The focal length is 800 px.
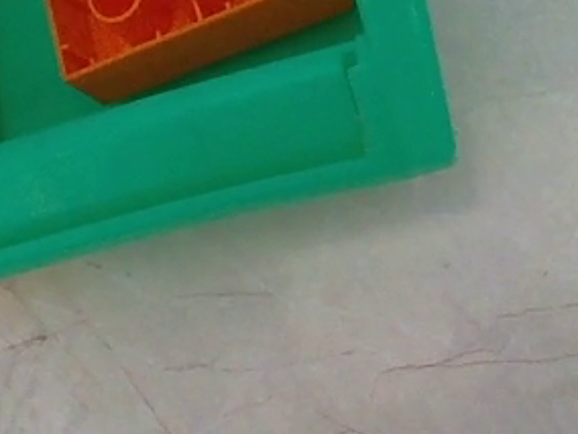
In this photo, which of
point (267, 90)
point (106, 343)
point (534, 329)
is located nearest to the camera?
point (267, 90)

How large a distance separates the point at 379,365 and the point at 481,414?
0.96 inches

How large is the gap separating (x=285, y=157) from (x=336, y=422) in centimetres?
6.4

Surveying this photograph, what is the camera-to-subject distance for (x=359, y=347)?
17.8 cm

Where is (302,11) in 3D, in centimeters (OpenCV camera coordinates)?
(0.3, -4.3, 17.7)

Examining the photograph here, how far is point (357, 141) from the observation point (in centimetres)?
14.9

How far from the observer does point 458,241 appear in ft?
0.575

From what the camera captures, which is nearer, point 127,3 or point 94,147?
point 94,147

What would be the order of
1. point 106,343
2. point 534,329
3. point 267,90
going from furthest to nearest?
point 106,343
point 534,329
point 267,90

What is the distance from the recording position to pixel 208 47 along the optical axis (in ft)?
0.595

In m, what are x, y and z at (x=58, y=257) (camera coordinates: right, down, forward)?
(-0.049, 0.009, 0.168)

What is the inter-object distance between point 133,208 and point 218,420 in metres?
0.058

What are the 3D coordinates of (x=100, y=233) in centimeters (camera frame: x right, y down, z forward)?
(-3.8, 0.4, 16.3)

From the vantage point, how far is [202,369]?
188 mm

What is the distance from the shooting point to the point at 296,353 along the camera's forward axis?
18.2cm

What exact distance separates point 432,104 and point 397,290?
0.051 m

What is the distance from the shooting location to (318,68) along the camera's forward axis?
0.466ft

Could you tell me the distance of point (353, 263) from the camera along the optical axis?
0.181 meters

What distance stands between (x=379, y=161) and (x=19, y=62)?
0.108m

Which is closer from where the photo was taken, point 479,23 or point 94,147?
point 94,147

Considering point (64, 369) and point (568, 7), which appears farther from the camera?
point (64, 369)

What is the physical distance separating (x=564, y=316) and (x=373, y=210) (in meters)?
0.047

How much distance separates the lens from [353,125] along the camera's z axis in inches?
5.80
